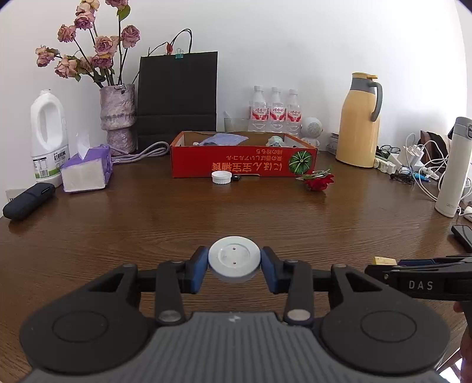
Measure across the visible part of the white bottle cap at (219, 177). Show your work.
True size ≈ 3.9 cm
Edge pixels: (211, 177), (231, 177)
Size in pixels = 231 − 211 = 20 px
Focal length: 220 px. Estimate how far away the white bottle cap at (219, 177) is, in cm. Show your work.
Distance = focal length × true size ÷ size in pixels = 220 × 3.9 ÷ 20 = 42.9 cm
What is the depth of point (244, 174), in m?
0.475
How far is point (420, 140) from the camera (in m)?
0.738
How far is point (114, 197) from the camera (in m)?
0.363
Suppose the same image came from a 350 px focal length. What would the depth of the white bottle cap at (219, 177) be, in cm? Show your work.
Distance = focal length × true size ÷ size in pixels = 350 × 3.9 ÷ 20 = 68.2 cm
